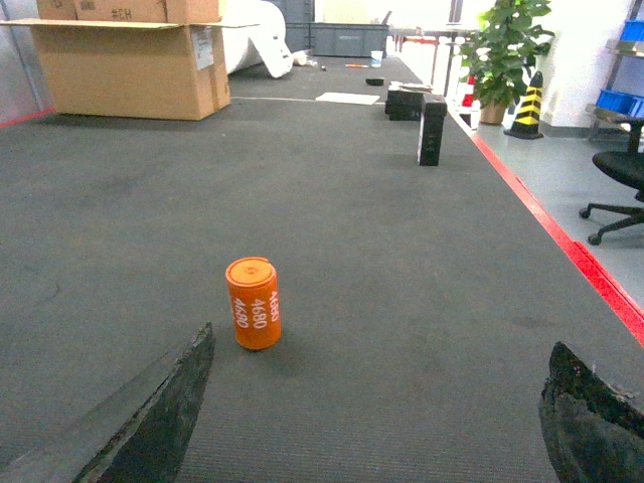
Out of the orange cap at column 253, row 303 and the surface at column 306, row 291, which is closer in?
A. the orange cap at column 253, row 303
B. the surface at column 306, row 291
A.
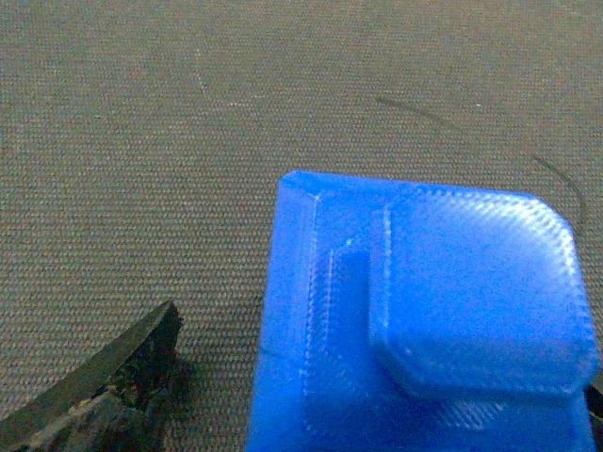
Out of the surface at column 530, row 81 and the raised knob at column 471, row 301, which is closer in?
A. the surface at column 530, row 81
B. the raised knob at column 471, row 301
B.
